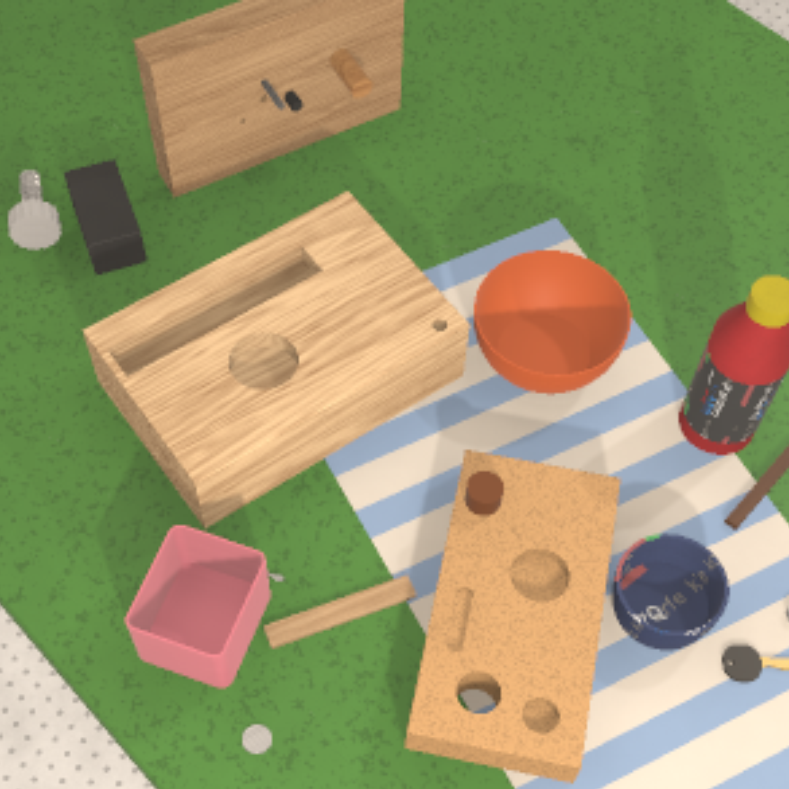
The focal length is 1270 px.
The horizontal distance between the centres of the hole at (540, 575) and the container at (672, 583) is 8.4 centimetres.
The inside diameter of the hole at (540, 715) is 2.3 centimetres.
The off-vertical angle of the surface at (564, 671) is 90°.
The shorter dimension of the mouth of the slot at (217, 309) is 2.7 centimetres.
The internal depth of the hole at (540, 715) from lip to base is 0.9 centimetres.
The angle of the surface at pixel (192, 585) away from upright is 89°.
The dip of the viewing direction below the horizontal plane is 56°.
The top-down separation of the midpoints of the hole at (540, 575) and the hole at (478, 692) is 9.0 centimetres.
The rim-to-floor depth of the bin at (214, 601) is 5.0 centimetres.
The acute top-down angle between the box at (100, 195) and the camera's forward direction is 23°.
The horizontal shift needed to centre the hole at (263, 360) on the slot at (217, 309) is 5.4 centimetres.
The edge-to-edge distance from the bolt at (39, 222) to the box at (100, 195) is 1.2 centimetres.
